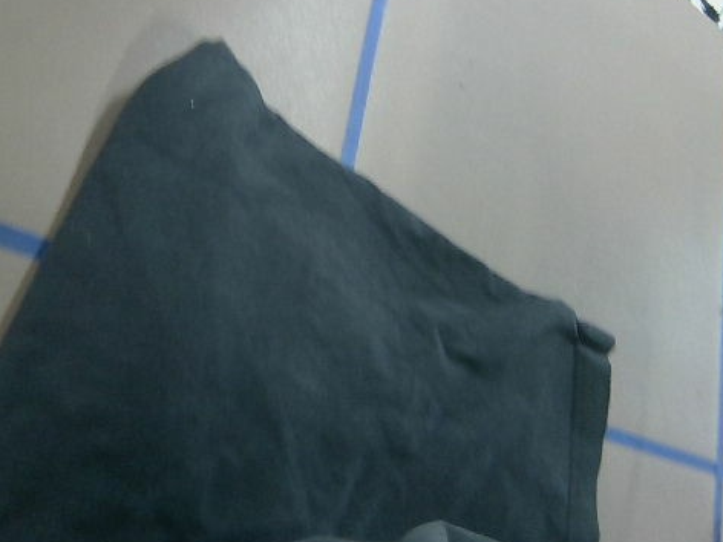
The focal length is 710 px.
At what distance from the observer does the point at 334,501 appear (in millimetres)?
352

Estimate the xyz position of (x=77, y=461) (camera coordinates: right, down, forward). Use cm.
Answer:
(-11.7, 7.8, 29.2)

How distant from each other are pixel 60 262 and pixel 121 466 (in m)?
0.090

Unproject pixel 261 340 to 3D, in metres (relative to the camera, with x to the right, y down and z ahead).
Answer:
(-0.047, 0.033, 0.337)

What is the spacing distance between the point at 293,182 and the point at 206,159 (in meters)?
0.050

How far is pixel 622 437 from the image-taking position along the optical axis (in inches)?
20.40

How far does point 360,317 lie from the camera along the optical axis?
1.225ft

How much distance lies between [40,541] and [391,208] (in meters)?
0.234

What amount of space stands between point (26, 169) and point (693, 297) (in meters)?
0.513

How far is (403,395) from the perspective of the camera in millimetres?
387

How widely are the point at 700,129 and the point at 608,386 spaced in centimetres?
29.1

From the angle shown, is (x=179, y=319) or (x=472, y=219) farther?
(x=472, y=219)

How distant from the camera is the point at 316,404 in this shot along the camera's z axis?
1.147 ft

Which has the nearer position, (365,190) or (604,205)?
(365,190)

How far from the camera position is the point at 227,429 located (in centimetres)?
32.7

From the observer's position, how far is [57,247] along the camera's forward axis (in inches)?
11.62

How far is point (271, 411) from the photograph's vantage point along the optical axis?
1.107 feet

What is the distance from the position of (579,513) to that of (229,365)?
26.4 cm

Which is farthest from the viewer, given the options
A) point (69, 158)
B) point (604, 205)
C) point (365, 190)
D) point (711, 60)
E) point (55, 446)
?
point (711, 60)

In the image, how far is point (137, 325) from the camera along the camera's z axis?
0.308m

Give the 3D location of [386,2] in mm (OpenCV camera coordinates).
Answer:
(16, -165, 434)

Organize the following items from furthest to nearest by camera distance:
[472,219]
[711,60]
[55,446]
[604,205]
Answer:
[711,60], [604,205], [472,219], [55,446]

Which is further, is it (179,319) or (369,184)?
(369,184)
